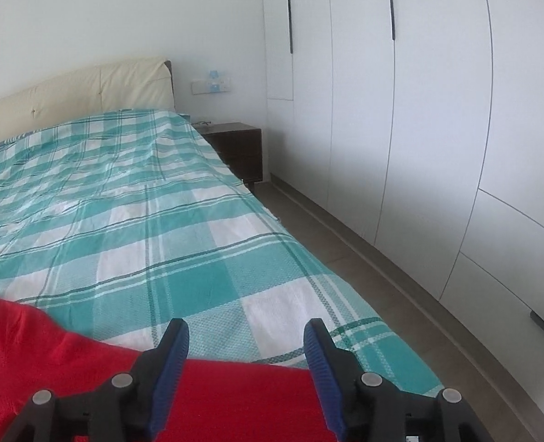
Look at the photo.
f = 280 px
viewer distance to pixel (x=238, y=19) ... 1.5 metres
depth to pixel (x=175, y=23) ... 1.4 metres
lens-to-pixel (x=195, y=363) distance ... 0.2 metres
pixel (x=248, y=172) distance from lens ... 1.6 metres
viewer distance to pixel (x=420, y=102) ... 0.8 metres
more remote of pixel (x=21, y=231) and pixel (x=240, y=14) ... Pixel (x=240, y=14)
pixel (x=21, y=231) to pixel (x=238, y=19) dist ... 1.8 metres
